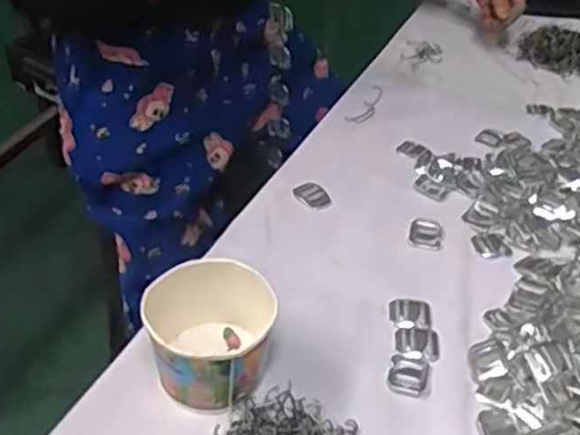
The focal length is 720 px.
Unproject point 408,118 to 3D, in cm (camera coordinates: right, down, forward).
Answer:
(14.2, -11.9, 84.4)

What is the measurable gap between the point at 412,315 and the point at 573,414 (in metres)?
0.15

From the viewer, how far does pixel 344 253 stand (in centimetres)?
66.7

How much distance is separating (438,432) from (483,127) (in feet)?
1.37

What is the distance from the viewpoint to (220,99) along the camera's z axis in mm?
1007

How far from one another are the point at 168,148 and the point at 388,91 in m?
0.31

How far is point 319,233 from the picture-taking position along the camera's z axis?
0.69 m

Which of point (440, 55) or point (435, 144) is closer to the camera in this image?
point (435, 144)

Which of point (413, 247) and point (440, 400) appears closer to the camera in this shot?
point (440, 400)

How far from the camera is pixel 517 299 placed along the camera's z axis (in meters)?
0.62

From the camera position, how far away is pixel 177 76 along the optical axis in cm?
97.4

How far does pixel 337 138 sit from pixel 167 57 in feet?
0.99

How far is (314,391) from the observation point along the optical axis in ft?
1.81

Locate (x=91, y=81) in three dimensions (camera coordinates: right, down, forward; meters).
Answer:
(-0.265, -0.182, 0.962)

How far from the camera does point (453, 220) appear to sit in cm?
70.4

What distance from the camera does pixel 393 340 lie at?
23.28 inches

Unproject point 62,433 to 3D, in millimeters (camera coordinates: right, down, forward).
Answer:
(-159, 151, 521)

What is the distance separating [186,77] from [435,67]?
339mm

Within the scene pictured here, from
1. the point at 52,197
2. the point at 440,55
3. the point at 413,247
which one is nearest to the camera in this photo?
the point at 413,247

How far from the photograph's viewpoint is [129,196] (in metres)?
0.99

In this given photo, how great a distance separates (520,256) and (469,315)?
3.88 inches

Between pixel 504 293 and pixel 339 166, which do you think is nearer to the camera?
pixel 504 293

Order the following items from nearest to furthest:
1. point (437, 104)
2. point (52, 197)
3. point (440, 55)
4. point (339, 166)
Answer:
point (339, 166) → point (437, 104) → point (440, 55) → point (52, 197)
